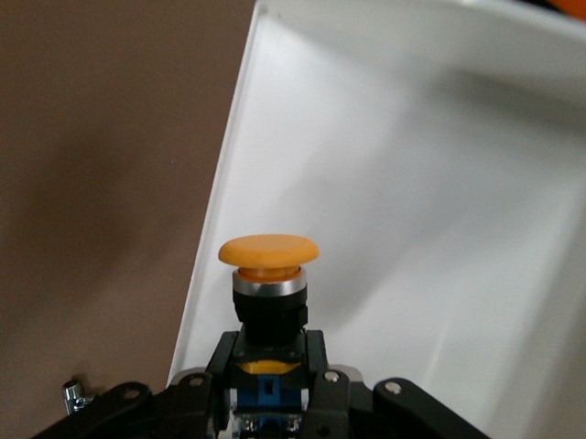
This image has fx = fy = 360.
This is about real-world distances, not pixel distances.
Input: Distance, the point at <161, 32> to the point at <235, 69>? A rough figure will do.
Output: 3 inches
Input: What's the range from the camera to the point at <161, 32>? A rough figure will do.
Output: 14 inches
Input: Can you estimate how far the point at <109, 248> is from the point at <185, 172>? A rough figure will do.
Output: 5 inches
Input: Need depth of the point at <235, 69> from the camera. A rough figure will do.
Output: 15 inches
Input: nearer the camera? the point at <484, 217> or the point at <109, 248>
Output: the point at <484, 217>
